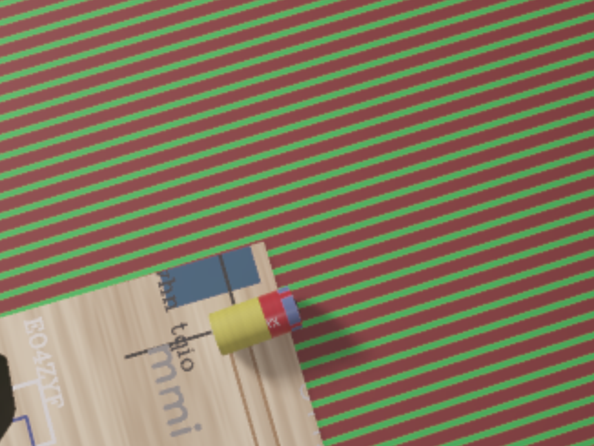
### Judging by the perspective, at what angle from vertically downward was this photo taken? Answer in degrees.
7 degrees.

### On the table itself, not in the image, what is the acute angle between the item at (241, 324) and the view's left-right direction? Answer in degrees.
20 degrees.

